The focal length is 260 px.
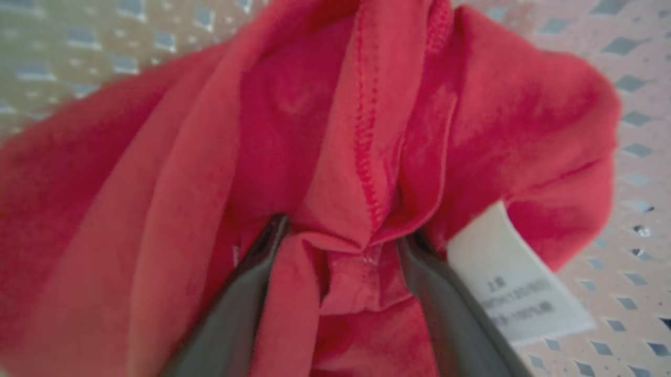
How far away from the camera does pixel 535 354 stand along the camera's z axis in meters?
0.119

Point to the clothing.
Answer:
(367, 131)

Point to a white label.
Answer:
[516, 282]

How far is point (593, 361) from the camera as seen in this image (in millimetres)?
103

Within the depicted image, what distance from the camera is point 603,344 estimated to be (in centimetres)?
10.2

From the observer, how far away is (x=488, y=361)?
0.053 m

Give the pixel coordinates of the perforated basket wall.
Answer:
(635, 131)
